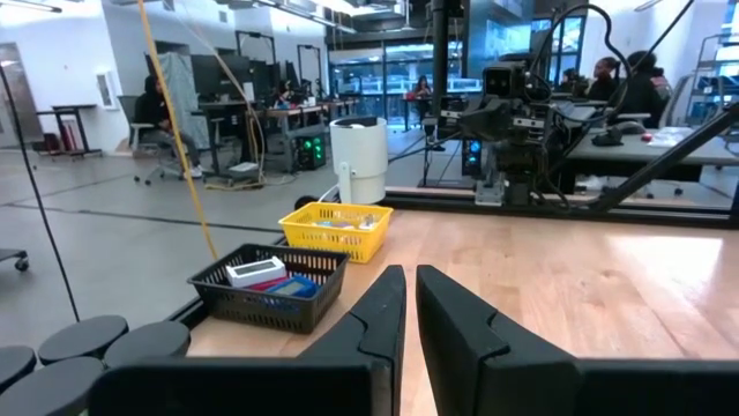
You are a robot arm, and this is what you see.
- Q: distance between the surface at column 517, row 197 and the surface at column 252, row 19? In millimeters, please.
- 4702 mm
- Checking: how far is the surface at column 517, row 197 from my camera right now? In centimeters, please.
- Looks like 73.6 cm.
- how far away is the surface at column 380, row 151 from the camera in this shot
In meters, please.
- Its depth is about 0.683 m.
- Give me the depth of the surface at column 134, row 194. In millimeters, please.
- Maybe 3642 mm.
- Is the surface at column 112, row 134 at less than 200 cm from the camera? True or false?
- False
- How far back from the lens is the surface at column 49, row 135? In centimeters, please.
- Looks like 473.3 cm.
